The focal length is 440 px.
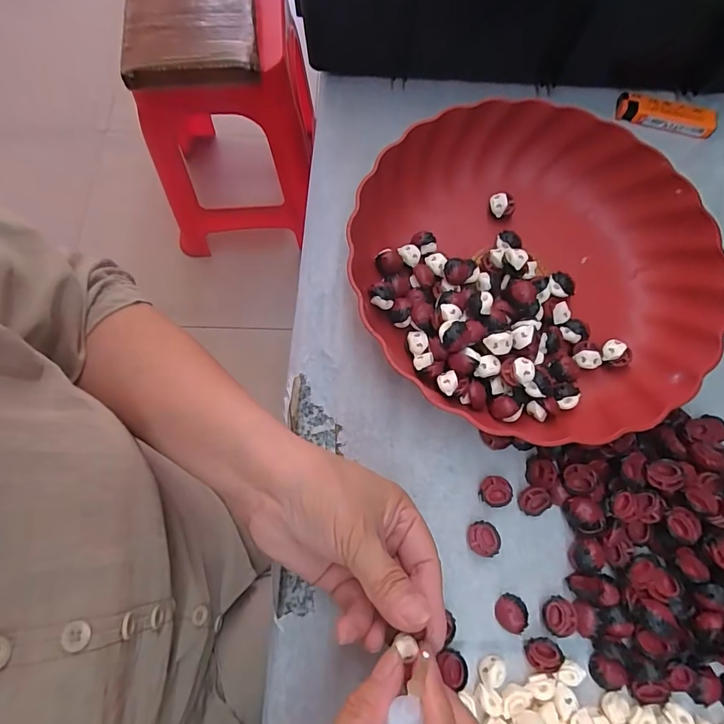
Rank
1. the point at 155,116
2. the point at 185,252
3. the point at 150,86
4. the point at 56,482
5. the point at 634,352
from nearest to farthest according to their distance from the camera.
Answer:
the point at 56,482, the point at 634,352, the point at 150,86, the point at 155,116, the point at 185,252

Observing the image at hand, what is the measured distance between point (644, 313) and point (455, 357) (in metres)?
0.156

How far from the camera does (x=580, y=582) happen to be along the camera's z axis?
26.8cm

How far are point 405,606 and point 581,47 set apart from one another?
429 millimetres

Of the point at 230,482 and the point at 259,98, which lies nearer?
the point at 230,482

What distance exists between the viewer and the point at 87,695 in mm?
197

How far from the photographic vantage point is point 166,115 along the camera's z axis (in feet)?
2.832

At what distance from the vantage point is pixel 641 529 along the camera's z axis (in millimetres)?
278

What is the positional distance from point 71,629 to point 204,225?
42.45 inches

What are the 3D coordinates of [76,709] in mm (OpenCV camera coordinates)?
(-122, 148, 191)

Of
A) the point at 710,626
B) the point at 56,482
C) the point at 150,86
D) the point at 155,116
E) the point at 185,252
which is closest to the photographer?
the point at 56,482

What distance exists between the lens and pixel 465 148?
345 mm

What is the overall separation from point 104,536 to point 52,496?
35mm

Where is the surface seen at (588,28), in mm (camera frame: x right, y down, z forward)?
(175, -258, 339)

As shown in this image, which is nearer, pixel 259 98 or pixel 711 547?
pixel 711 547

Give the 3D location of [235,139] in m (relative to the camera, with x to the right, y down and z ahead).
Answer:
(-0.404, -0.711, 1.397)

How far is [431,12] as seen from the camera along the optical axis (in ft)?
1.073

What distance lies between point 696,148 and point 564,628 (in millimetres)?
401

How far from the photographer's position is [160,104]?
32.24 inches

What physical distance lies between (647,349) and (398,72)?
0.305 meters

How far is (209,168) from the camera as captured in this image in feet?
4.813

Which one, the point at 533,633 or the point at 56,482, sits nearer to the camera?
the point at 56,482

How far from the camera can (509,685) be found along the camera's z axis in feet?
0.835
